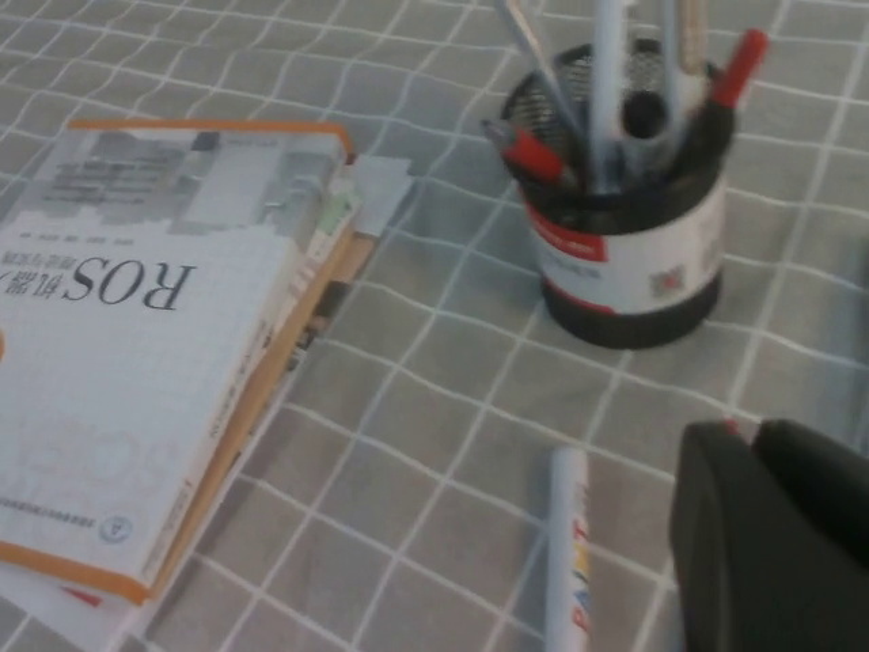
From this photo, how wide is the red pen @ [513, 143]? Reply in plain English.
12 mm or so.

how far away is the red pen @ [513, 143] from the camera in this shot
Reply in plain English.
Close to 303 mm.

